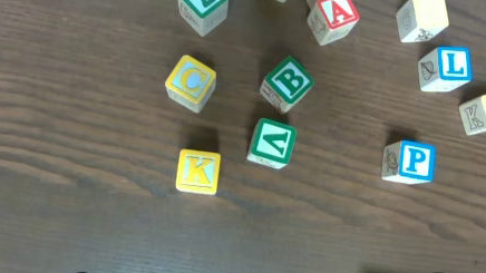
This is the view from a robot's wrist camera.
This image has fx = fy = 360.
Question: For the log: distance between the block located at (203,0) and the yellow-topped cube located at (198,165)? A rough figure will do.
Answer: About 132 millimeters apart.

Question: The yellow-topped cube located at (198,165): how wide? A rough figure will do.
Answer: Close to 29 millimeters.

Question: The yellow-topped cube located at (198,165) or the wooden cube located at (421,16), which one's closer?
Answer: The yellow-topped cube is the nearer one.

